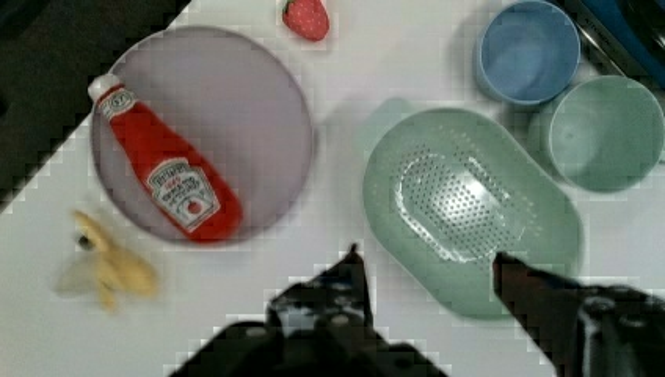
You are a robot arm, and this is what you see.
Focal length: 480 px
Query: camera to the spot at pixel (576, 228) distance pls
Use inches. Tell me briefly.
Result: The spot at pixel (576, 228) sits about 20.1 inches away.
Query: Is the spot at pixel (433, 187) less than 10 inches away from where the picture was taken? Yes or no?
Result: No
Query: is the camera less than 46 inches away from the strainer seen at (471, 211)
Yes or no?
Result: Yes
